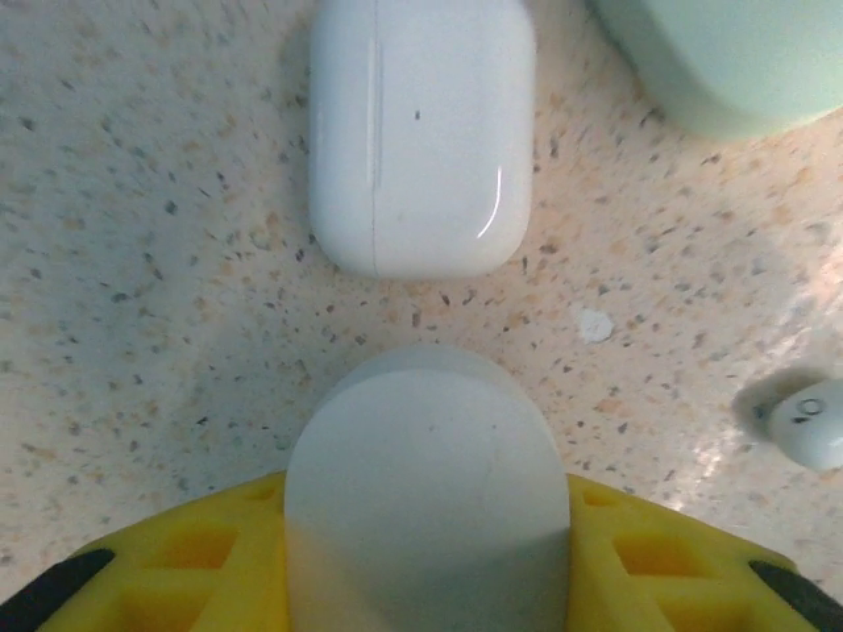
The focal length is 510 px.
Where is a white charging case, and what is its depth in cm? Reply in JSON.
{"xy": [423, 84], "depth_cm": 9.4}
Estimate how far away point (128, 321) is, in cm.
12.5
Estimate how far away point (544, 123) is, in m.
0.112
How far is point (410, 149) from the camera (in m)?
0.095
